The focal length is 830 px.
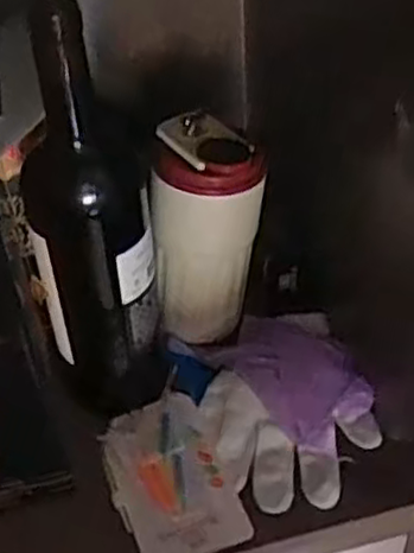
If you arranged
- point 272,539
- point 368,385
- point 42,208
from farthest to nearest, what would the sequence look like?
point 368,385, point 272,539, point 42,208

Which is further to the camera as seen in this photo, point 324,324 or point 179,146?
point 324,324

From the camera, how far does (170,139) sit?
1.808 feet

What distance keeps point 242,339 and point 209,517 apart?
0.444ft

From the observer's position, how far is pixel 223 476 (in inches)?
21.39

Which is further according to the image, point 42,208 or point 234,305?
point 234,305

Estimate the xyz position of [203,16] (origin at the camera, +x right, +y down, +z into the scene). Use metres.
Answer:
(-0.003, -0.182, 0.575)

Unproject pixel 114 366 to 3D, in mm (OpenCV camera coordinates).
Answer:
(-66, 64, 590)

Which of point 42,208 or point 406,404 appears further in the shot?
point 406,404

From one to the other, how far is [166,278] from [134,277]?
81 millimetres

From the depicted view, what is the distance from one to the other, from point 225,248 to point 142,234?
0.087 metres

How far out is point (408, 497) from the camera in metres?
0.538

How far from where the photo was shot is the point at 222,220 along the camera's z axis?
0.544 metres

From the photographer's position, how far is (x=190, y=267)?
0.572 m

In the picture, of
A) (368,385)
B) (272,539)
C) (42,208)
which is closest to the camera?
(42,208)

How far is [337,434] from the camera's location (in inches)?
22.40

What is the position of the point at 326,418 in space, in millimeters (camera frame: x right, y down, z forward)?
(79, 94, 565)

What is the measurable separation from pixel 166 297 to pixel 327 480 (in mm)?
163

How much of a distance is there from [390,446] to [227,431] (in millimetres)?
108

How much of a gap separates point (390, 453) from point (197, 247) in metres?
0.186

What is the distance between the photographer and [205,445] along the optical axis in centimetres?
55.4

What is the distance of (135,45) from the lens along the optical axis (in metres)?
0.599

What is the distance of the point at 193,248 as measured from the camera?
22.09 inches
